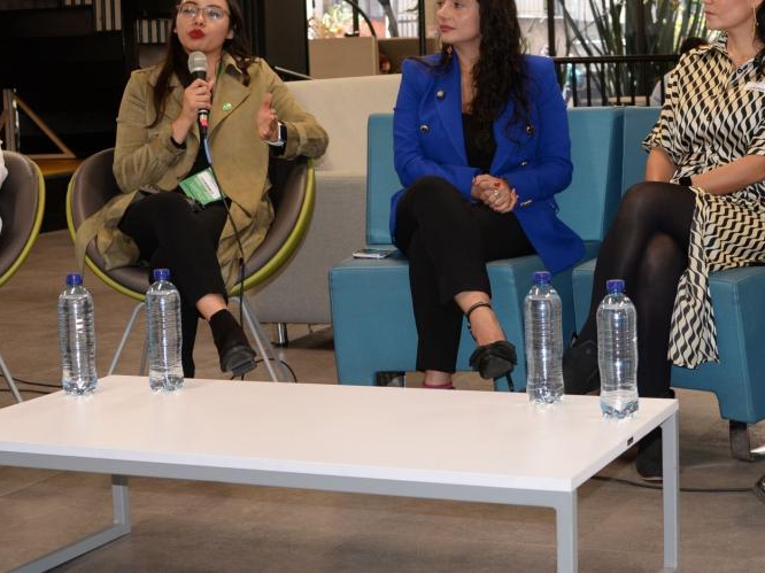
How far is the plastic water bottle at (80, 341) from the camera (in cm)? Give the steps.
Opposite edges: (73, 272), (80, 395)
Real span ≈ 24.1 cm
Span in the image = √((80 - 73)² + (395 - 272)²) = 123 px
Focal length ≈ 1350 px
Distance from the camera = focal length · real span / span in the image = 1350 · 24.1 / 123 = 264.5 cm
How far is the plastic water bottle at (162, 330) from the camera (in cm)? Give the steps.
Opposite edges: (160, 268), (166, 391)
Real span ≈ 24.7 cm
Span in the image = √((166 - 160)² + (391 - 268)²) = 123 px
Distance from the camera = focal length · real span / span in the image = 1350 · 24.7 / 123 = 271.1 cm
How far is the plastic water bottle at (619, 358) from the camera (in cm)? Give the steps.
Opposite edges: (615, 279), (619, 419)
Real span ≈ 24.7 cm
Span in the image = √((619 - 615)² + (419 - 279)²) = 140 px
Distance from the camera = focal length · real span / span in the image = 1350 · 24.7 / 140 = 238.2 cm
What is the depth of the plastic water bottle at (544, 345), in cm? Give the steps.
Opposite edges: (543, 270), (545, 404)
Real span ≈ 24.1 cm
Span in the image = √((545 - 543)² + (404 - 270)²) = 134 px
Distance from the camera = focal length · real span / span in the image = 1350 · 24.1 / 134 = 242.8 cm
